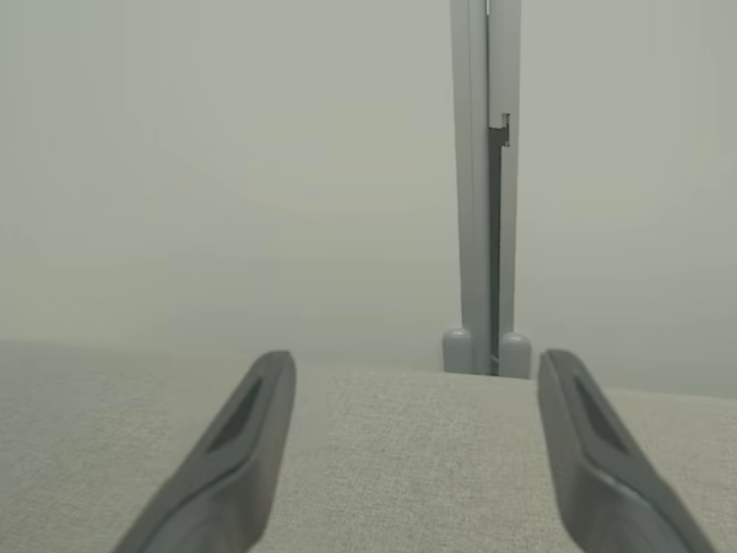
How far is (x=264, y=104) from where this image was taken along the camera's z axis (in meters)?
0.738

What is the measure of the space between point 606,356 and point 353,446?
462 mm

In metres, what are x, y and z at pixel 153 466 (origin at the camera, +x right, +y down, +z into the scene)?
(-0.127, 0.112, 0.357)

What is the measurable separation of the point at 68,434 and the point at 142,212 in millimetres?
506

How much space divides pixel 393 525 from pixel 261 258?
1.878 ft

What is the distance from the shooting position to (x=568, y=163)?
645 millimetres

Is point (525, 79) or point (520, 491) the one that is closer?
point (520, 491)

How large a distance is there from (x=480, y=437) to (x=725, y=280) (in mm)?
432

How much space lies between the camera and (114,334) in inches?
37.93

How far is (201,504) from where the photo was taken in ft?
0.243

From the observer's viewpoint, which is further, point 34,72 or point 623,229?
point 34,72

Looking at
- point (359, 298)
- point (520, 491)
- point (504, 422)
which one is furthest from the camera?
point (359, 298)

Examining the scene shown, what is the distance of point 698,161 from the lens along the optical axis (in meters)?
0.600

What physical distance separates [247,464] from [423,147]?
0.643 metres

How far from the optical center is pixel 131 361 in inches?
20.20

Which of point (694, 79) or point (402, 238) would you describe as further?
point (402, 238)

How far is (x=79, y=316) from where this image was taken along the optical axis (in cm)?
97.5

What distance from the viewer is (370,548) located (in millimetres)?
279

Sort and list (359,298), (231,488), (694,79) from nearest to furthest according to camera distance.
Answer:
(231,488), (694,79), (359,298)

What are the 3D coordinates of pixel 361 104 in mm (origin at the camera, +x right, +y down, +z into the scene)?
(-10, -195, 700)

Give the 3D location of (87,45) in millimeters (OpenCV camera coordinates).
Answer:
(-350, -287, 784)

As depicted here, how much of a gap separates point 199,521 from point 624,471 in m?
0.054

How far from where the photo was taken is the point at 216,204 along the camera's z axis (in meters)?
0.812
